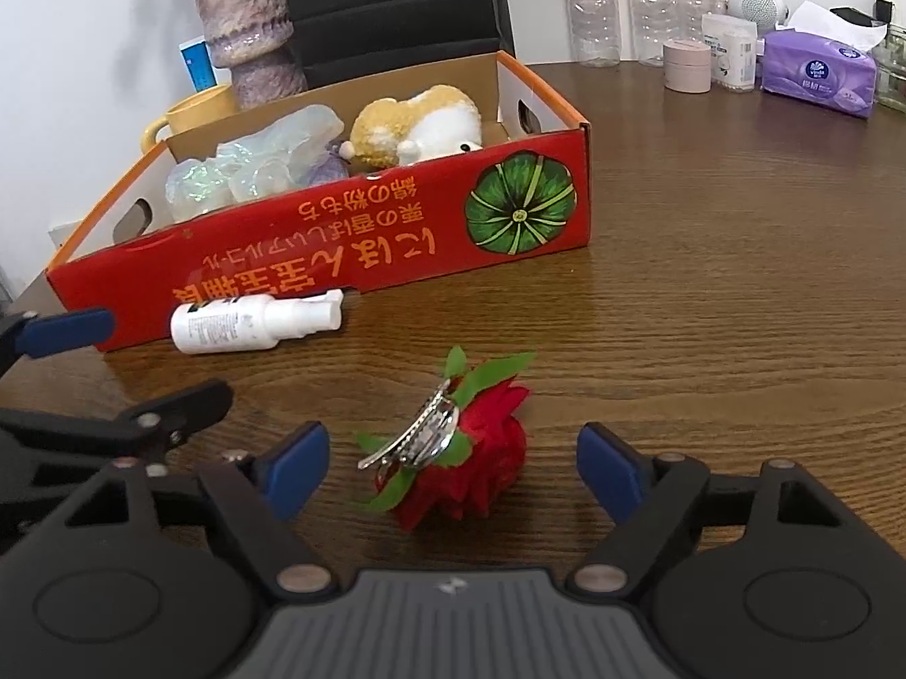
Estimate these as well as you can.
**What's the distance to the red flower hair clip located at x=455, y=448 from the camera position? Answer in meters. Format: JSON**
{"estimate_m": 0.147}

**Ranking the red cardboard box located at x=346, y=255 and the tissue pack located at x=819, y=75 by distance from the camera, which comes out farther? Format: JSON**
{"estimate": "tissue pack"}

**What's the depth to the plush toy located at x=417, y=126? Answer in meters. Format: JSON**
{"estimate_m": 0.348}

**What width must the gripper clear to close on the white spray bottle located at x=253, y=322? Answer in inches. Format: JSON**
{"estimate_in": 1.1}

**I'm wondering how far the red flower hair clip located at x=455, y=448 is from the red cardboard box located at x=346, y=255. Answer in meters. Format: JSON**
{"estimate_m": 0.148}

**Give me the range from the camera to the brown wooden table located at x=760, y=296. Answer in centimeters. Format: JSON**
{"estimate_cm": 22.6}

